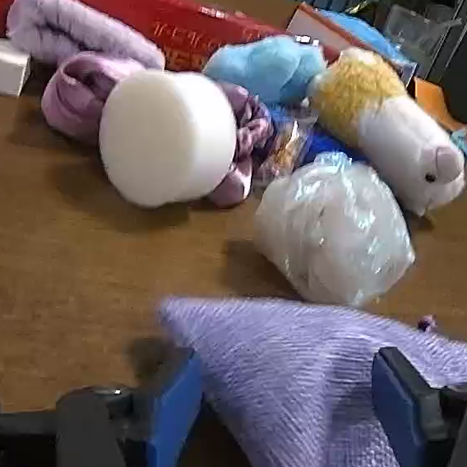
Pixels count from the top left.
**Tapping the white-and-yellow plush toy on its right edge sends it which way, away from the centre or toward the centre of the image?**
Toward the centre

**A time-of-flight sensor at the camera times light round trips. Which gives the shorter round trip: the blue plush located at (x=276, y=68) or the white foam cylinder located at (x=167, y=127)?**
The white foam cylinder

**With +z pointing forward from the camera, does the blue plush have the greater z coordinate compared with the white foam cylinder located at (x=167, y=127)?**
Yes

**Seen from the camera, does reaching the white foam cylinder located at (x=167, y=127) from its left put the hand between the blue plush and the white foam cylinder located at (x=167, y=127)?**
No

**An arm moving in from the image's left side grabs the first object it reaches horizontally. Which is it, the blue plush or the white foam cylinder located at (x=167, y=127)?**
The white foam cylinder

